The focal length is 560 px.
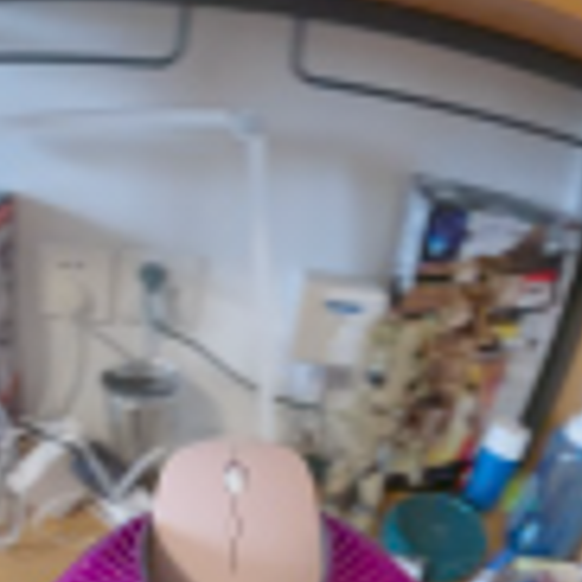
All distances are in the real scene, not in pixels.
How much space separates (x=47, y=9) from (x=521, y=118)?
1.714 ft

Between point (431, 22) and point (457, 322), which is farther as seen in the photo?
point (457, 322)

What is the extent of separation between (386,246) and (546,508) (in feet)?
1.167

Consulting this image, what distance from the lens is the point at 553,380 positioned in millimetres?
663

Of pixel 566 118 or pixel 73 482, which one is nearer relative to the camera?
pixel 73 482

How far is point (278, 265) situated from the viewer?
2.032 ft

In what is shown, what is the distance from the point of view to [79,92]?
1.717 feet

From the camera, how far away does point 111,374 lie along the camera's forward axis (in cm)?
58.3

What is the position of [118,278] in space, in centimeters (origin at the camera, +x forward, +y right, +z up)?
(59.9, -19.0, 1.5)

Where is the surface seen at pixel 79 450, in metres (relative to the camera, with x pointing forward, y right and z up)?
(0.501, -0.202, -0.156)

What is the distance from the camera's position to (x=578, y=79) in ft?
1.419

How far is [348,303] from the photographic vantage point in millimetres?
587

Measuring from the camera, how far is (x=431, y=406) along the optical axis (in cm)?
62.1

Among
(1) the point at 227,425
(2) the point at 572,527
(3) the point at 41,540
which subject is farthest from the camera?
(1) the point at 227,425

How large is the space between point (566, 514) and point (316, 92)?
1.778 ft

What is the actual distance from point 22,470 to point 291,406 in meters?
0.310

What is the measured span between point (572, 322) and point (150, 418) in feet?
1.686

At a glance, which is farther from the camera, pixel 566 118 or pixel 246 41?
pixel 566 118

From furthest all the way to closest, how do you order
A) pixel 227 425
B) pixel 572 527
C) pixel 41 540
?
1. pixel 227 425
2. pixel 572 527
3. pixel 41 540

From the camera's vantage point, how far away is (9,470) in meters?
0.554

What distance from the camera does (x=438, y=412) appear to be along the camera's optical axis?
2.051 ft

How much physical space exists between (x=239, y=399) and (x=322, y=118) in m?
0.346

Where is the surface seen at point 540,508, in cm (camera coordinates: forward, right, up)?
(56.1, 29.2, -24.3)
